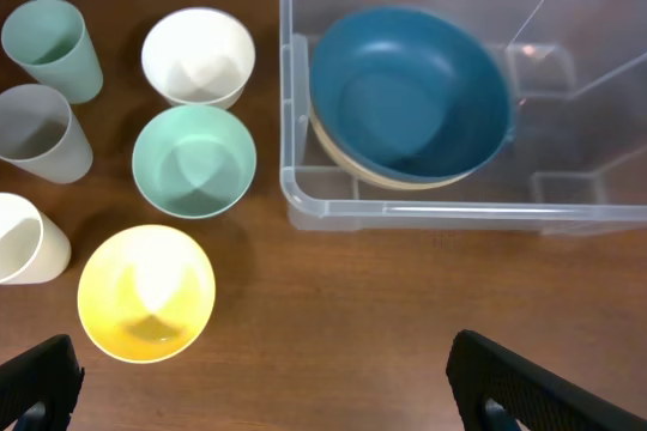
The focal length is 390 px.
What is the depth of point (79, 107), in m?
0.437
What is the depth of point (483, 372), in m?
0.082
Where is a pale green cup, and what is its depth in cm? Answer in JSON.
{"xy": [193, 159], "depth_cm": 42.3}
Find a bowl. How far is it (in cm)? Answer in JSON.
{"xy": [145, 286], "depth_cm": 38.4}
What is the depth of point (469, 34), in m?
0.406
